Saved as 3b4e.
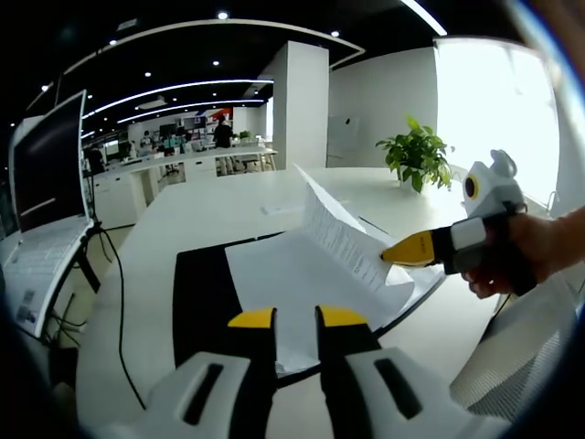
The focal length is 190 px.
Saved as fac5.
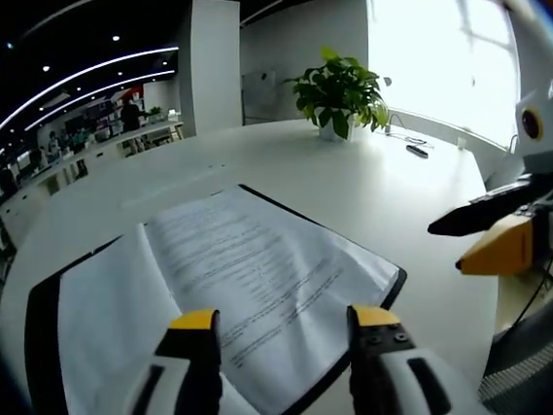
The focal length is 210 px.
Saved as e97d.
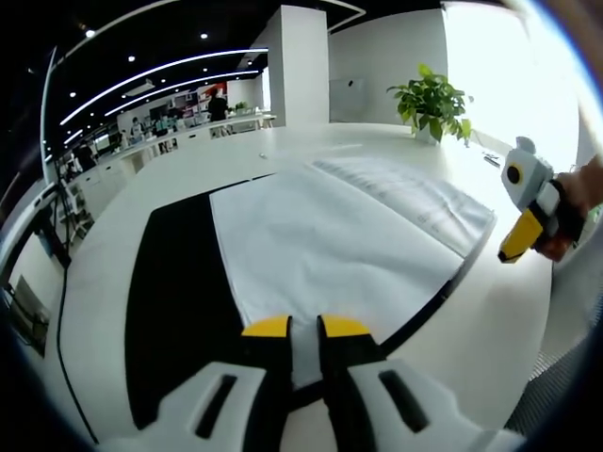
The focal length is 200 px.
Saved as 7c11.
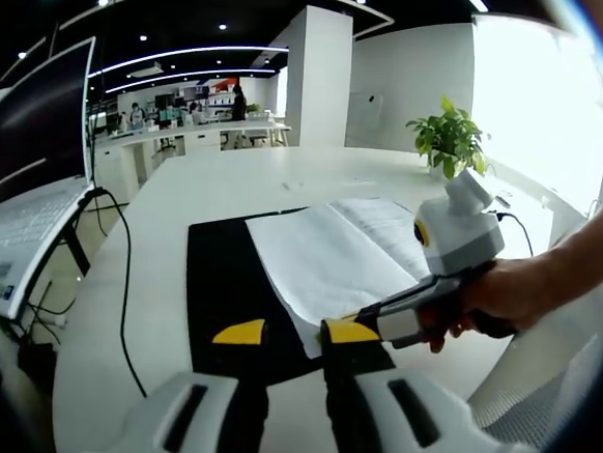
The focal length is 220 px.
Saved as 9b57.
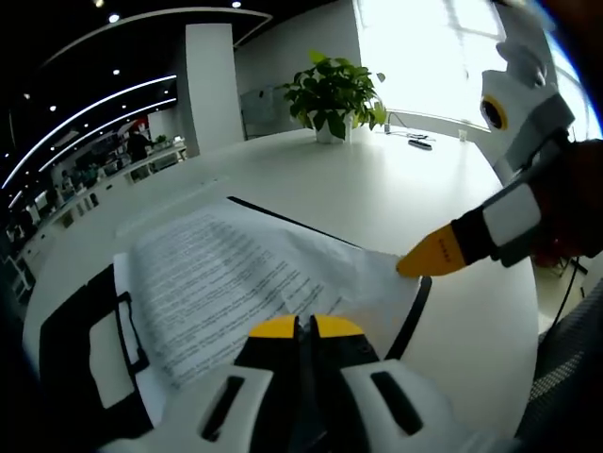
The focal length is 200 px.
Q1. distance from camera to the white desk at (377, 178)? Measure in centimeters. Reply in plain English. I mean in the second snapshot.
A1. Around 41.8 cm.

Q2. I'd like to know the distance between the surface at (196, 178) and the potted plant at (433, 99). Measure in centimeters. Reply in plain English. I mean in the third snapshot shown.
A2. Roughly 87.0 cm.

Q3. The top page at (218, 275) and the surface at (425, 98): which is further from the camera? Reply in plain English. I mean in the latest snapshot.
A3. The surface at (425, 98) sits farther back.

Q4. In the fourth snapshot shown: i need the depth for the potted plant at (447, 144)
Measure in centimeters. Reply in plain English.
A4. About 70.8 cm.

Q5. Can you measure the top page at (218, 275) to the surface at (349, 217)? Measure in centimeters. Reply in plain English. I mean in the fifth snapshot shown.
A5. About 16.4 cm.

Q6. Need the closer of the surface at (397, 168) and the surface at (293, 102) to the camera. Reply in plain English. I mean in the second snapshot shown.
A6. I'd say the surface at (397, 168).

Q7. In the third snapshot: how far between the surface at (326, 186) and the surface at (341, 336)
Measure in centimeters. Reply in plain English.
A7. Close to 22.2 cm.

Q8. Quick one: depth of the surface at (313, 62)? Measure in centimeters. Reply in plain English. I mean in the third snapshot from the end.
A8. 217.8 cm from the camera.

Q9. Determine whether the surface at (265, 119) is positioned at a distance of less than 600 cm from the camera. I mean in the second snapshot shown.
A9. yes

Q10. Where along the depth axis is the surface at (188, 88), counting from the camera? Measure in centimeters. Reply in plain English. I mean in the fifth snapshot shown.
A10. 179.6 cm.

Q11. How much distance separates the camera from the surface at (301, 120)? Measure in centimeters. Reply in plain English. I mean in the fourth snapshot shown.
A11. It's 269.1 cm away.

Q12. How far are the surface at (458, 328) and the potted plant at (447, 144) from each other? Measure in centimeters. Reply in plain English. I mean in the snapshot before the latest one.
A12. Around 82.7 cm.

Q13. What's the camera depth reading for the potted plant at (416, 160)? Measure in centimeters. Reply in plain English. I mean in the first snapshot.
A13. Approximately 71.5 cm.

